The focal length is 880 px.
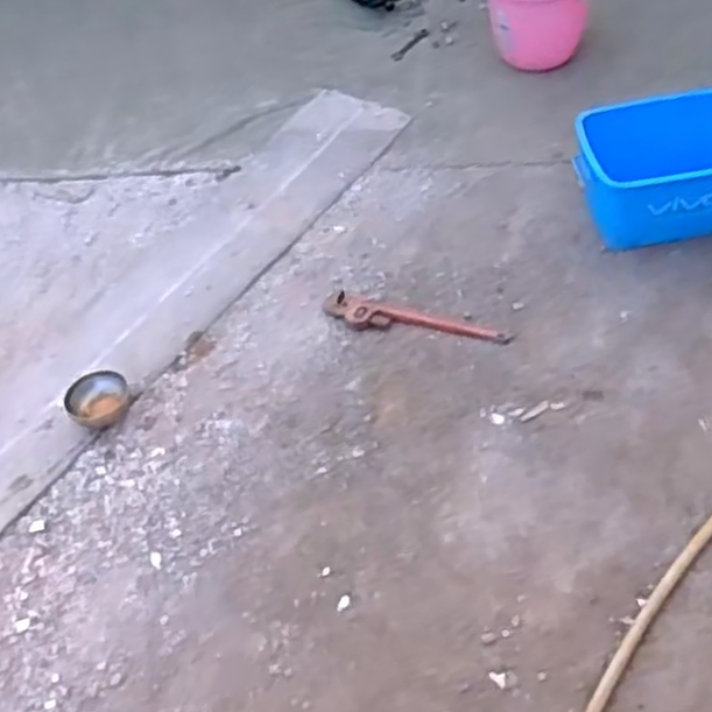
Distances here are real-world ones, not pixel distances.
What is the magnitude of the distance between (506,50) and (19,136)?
132.8 cm

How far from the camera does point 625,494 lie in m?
1.588

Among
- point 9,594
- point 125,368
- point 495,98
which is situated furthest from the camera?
point 495,98

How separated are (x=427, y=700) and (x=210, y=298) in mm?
982

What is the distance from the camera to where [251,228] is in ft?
6.922

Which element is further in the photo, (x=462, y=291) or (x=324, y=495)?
(x=462, y=291)

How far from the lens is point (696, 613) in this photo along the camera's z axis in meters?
1.435

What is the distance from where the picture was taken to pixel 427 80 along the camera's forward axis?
2428 mm

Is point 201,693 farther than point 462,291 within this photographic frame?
No

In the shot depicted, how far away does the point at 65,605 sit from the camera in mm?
1593

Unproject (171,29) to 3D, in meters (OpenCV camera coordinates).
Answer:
(-0.545, -0.972, 2.639)

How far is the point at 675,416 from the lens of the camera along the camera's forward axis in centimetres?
169.9

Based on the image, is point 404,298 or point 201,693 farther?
point 404,298

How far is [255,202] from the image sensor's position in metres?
2.172

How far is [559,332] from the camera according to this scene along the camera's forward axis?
186.0cm

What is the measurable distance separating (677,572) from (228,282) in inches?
43.92

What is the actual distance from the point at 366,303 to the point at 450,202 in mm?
411

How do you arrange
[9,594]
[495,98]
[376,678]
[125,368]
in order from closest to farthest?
1. [376,678]
2. [9,594]
3. [125,368]
4. [495,98]

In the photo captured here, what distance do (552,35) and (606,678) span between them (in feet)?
5.353

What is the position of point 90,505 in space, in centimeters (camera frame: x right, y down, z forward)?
(-49.2, 27.6, 170.0)

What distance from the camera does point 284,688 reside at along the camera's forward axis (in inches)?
56.83

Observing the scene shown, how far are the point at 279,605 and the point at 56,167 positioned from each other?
1.371 m

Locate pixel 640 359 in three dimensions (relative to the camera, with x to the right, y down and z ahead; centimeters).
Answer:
(58.4, 0.7, 178.2)
